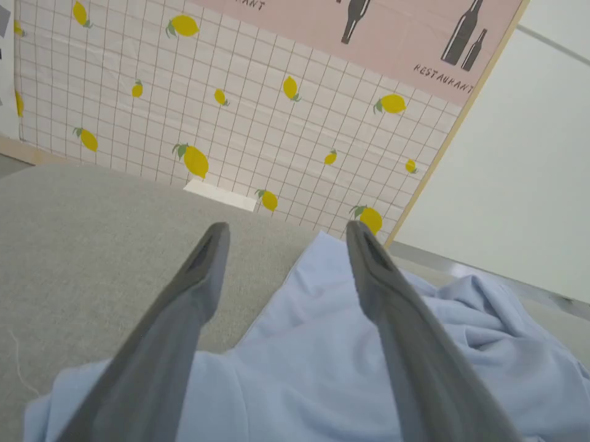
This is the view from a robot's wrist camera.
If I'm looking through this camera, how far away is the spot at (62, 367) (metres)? 0.178 m
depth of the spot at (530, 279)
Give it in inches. 52.3 in
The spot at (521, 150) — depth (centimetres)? 105.4 cm
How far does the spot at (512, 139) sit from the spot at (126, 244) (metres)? 1.212 m
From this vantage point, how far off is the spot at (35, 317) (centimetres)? 19.6 cm
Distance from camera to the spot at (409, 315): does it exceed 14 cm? no
